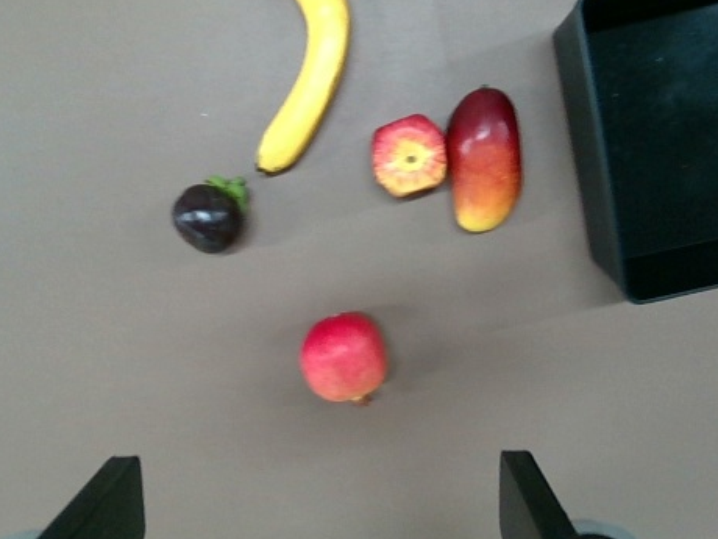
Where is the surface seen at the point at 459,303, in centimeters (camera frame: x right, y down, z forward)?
(9.6, 3.2, 58.0)

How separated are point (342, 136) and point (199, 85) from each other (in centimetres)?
13.8

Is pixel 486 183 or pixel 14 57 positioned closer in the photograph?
pixel 486 183

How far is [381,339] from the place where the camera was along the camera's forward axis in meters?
0.590

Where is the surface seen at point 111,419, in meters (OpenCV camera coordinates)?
(-0.250, 0.151, 0.618)

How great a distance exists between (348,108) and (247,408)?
30.9 centimetres

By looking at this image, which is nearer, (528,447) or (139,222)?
(139,222)

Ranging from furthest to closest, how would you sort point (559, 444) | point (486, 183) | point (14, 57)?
point (559, 444) > point (14, 57) > point (486, 183)

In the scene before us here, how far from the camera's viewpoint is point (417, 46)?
52.8 cm

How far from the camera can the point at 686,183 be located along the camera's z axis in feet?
1.785

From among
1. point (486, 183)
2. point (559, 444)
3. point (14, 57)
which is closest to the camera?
point (486, 183)

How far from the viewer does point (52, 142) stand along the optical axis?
0.557 meters

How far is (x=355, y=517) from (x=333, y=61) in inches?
17.72

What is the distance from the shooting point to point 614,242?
1.552 ft

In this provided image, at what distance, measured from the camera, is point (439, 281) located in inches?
22.66

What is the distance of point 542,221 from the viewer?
559 mm

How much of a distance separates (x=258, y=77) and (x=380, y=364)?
0.280 m

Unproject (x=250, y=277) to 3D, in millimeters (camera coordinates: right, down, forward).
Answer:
(-103, 7, 580)

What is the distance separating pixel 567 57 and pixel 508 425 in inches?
13.80

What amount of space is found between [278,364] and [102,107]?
0.293 metres

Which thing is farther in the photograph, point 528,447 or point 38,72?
point 528,447

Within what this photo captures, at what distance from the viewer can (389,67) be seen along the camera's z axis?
0.533 m

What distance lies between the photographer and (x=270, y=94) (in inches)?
21.30
